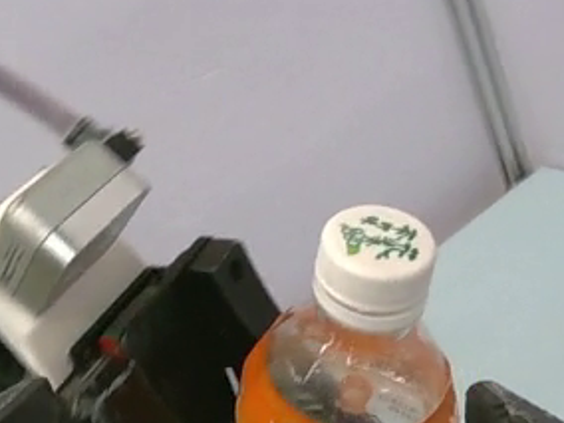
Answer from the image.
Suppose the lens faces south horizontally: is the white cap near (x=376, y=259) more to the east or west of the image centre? West
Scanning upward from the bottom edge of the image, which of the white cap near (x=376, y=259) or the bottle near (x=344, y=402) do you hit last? The white cap
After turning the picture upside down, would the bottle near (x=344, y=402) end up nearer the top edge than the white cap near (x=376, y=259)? Yes
